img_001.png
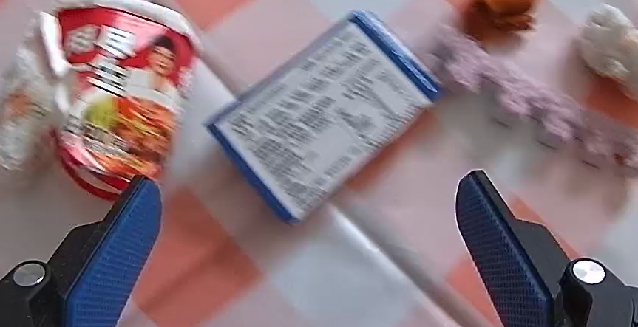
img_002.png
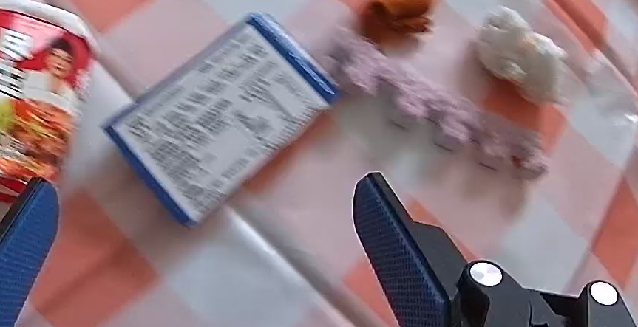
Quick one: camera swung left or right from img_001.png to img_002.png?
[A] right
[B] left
A
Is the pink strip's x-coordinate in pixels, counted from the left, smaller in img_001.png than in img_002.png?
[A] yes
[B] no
B
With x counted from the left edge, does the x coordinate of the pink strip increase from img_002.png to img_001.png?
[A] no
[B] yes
B
